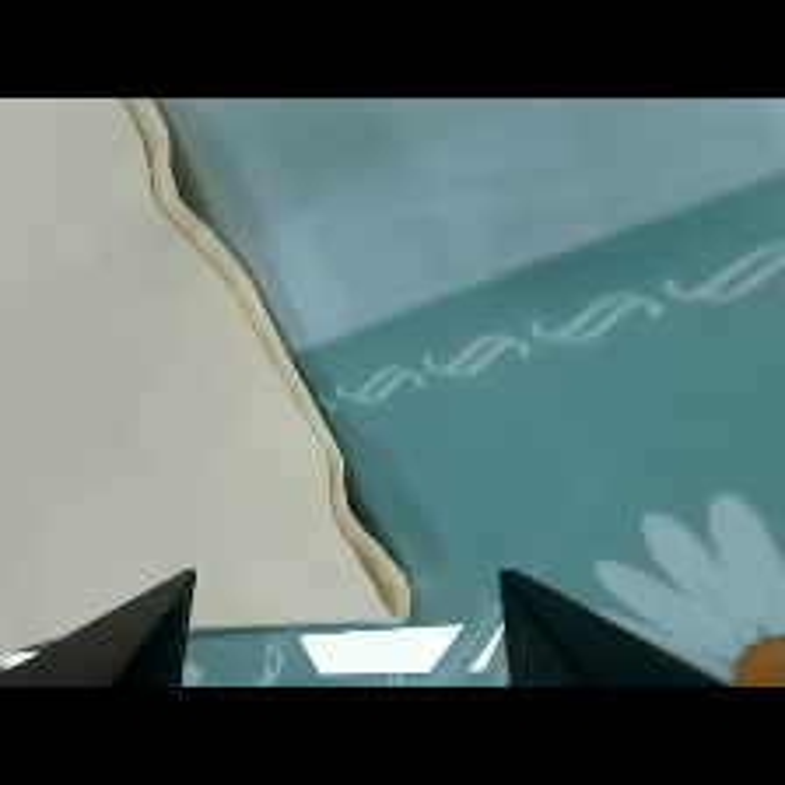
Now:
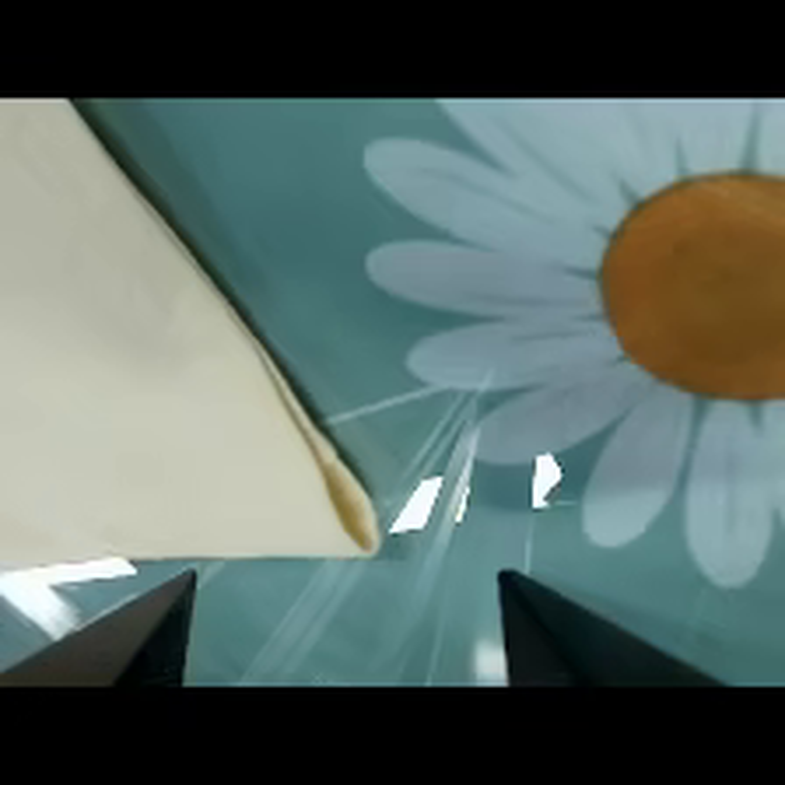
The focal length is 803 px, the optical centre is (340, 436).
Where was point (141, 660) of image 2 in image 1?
on the gripper
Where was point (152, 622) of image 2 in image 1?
on the gripper
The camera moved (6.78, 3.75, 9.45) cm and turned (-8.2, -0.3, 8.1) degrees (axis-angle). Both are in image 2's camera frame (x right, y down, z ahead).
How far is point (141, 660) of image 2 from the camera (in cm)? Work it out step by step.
Same point in image 1: it moves with the camera, so can't triangulate
Depth by eye ≈ 15.4 cm
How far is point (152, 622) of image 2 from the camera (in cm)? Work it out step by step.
Same point in image 1: it moves with the camera, so can't triangulate
Depth by eye ≈ 16.0 cm
